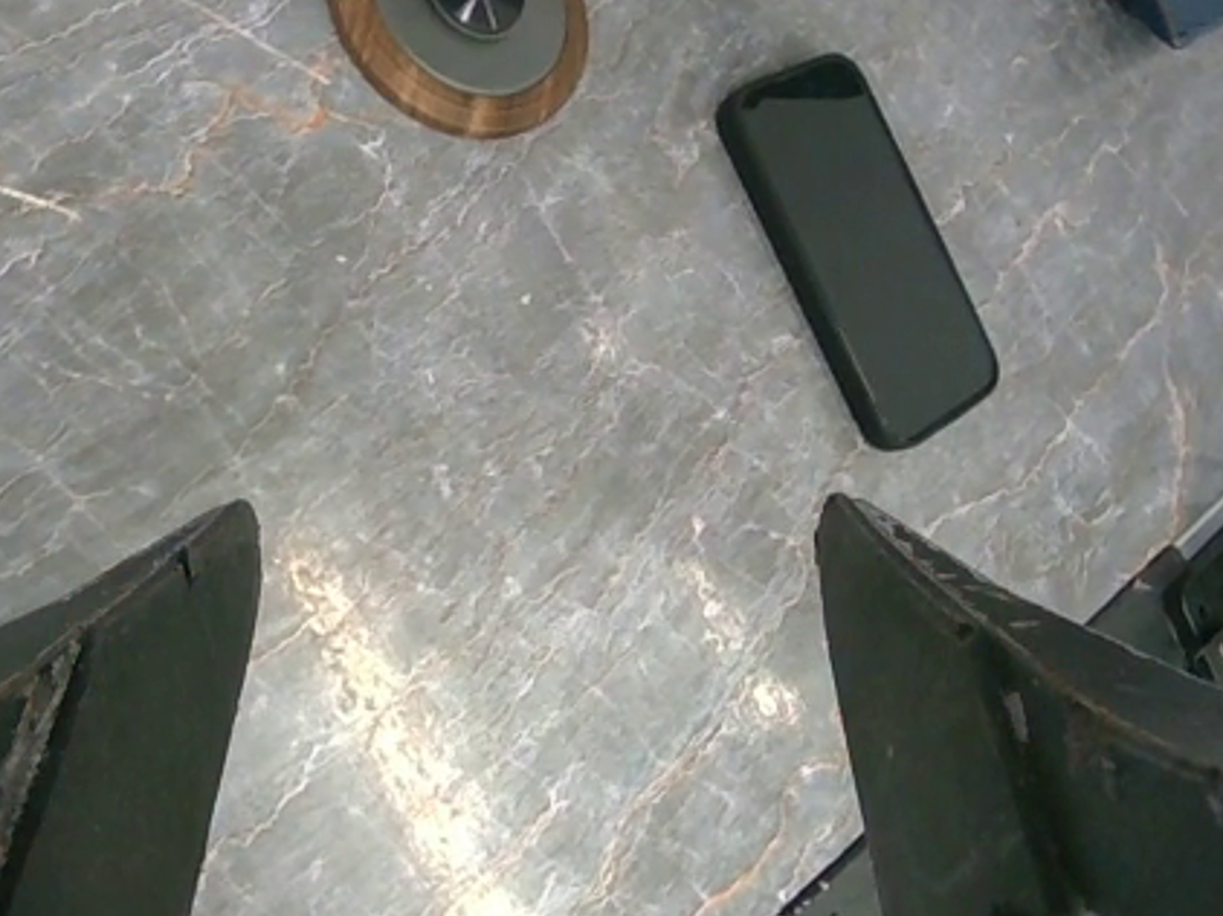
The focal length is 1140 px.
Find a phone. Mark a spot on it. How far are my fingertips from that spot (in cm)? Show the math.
Where the fingertips would meet: pixel (537, 519), depth ≈ 14.9 cm
Phone: pixel (812, 149), depth ≈ 43.4 cm
Ahead = object depth - fingertip depth = 43.4 - 14.9 = 28.5 cm
Right of the fingertips ≈ 10.2 cm
Down from the fingertips ≈ -10.6 cm
Straight-line distance = sqrt(ahead^2 + right^2 + down^2) = sqrt(28.5^2 + 10.2^2 + (-10.6)^2) = 32.1 cm
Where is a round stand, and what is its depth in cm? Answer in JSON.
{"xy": [470, 42], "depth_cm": 37.0}
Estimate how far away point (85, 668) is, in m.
0.093
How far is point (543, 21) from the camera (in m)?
0.387
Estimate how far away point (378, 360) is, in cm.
34.4
